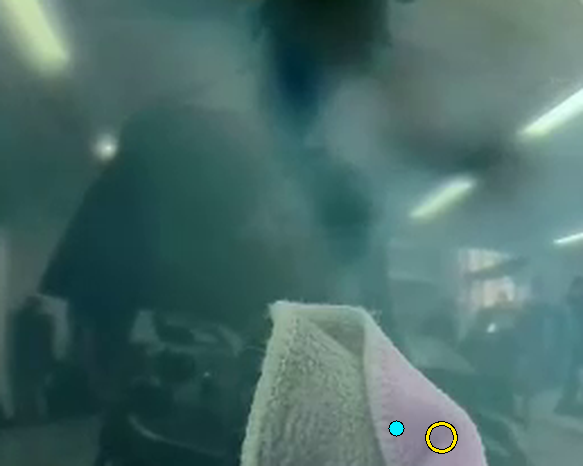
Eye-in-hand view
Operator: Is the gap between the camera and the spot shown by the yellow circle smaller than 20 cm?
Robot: Yes.
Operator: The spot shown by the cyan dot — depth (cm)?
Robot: 9 cm, roughly.
